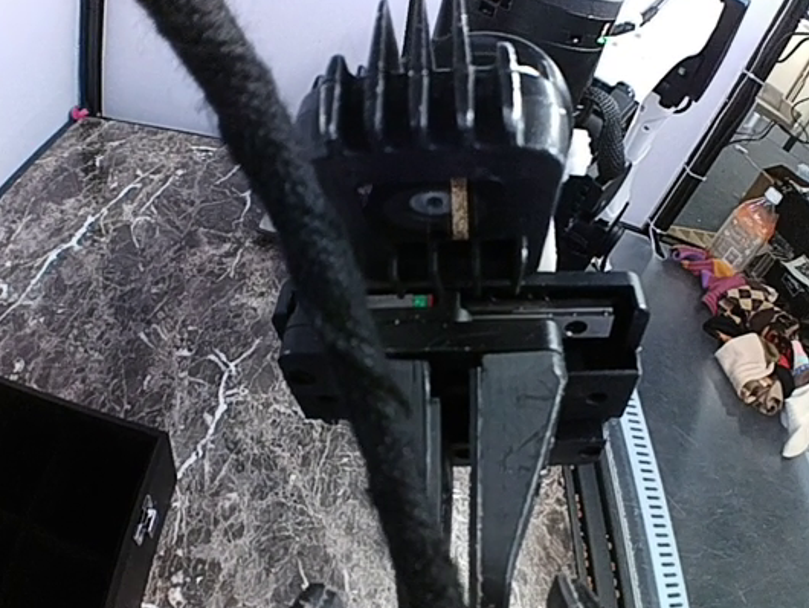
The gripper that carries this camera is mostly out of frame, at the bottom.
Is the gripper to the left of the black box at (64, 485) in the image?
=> No.
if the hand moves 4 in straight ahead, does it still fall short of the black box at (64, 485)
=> Yes.
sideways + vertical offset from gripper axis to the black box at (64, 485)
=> Left 10.1 in, down 5.1 in.
